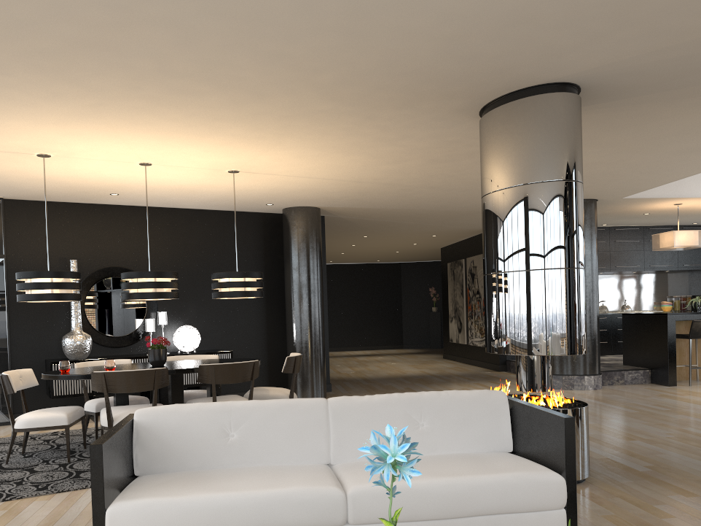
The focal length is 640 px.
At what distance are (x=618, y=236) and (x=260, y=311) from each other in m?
7.41

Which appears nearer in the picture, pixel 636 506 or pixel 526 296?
pixel 636 506

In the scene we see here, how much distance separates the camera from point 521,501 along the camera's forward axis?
2672mm

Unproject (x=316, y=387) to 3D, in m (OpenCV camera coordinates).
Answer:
(-0.48, 1.77, 9.00)

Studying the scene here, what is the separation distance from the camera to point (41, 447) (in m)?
6.06

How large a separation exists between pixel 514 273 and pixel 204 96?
247cm

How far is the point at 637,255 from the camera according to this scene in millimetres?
12707

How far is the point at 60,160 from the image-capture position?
6.11 m

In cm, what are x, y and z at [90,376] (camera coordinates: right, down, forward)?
(-226, 99, 551)

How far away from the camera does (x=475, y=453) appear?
3.25 metres

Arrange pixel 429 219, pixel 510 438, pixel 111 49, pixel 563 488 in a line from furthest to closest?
pixel 429 219, pixel 111 49, pixel 510 438, pixel 563 488

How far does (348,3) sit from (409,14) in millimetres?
340

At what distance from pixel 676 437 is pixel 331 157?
13.6ft

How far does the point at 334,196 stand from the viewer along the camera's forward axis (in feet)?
27.8

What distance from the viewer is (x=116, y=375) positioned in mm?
5317

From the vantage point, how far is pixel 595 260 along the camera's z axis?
30.6ft

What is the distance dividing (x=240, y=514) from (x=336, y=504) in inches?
15.5

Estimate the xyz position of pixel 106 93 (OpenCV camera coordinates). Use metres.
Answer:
(-1.62, -1.12, 4.38)

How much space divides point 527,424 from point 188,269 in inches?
260

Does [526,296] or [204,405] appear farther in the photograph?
[526,296]

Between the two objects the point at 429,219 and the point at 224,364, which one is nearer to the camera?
the point at 224,364

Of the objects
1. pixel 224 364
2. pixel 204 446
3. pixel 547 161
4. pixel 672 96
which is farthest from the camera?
pixel 224 364

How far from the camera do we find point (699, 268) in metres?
12.9
